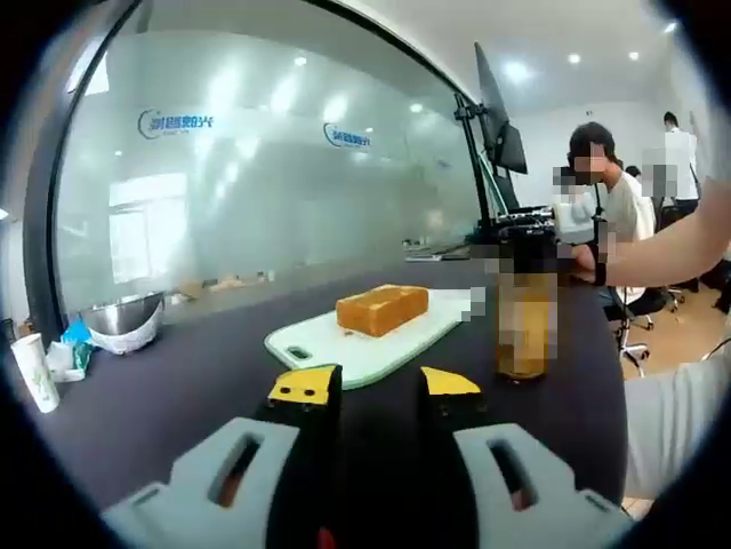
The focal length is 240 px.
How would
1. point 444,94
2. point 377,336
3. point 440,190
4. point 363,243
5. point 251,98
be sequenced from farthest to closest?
point 444,94 > point 440,190 > point 363,243 > point 251,98 > point 377,336

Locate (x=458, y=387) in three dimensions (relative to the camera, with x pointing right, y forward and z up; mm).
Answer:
(36, 86, -51)

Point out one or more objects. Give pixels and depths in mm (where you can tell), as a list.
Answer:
- orange-brown block (382,310): 272 mm
- white cutting board (377,349): 236 mm
- white cup (35,372)
- pepper bottle (525,319)
- metal bowl (120,324)

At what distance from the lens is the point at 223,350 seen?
0.274 metres

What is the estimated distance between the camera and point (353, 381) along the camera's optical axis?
18.0 cm

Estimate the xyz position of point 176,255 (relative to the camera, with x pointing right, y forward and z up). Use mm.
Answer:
(-498, 466, 22)

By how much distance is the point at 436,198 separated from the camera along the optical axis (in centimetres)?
136.9

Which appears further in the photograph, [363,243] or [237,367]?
[363,243]

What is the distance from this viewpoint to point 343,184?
2.833 feet

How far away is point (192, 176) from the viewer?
0.484 meters

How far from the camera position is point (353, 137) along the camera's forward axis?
90.4cm

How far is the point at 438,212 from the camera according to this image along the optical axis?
1374mm

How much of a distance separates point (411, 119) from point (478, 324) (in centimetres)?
134.3

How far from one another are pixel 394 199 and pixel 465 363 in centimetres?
97.3

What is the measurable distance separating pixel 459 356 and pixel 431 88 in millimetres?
1976

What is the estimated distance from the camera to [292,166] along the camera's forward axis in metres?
0.714

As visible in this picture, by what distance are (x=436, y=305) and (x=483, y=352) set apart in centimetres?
15.5

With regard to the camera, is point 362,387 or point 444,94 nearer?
point 362,387
